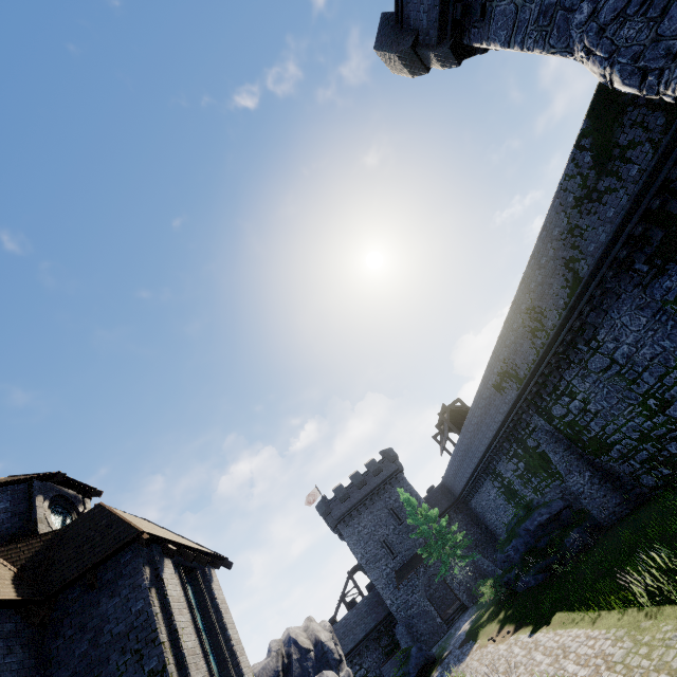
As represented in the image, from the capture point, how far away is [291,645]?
15.1 metres

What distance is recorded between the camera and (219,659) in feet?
38.3

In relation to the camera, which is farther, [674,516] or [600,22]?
[674,516]

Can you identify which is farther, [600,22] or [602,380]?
[602,380]

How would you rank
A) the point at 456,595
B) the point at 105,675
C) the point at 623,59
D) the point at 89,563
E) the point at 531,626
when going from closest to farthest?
the point at 623,59, the point at 105,675, the point at 89,563, the point at 531,626, the point at 456,595

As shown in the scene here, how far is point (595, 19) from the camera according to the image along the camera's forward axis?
7852 mm

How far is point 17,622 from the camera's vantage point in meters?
9.39

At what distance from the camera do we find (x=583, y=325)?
51.5 feet

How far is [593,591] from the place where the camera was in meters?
13.4

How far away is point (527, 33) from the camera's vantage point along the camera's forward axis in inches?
363

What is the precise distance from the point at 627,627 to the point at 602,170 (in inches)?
552

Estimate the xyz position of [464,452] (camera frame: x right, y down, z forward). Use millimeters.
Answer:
(12218, 10991, 32719)

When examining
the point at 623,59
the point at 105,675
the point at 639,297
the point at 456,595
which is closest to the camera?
the point at 623,59

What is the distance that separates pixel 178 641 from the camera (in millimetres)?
9727

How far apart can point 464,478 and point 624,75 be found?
118 feet

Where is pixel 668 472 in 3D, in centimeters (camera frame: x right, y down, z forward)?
(1580, 642, 1623)

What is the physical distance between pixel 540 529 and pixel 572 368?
37.3 ft

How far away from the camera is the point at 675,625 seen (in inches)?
314

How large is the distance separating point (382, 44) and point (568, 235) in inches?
401

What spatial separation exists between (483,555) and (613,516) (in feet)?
81.7

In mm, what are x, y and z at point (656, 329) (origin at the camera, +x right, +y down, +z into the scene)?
(12545, -355, 13359)

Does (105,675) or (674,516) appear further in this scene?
(674,516)

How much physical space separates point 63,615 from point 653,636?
15.9 m
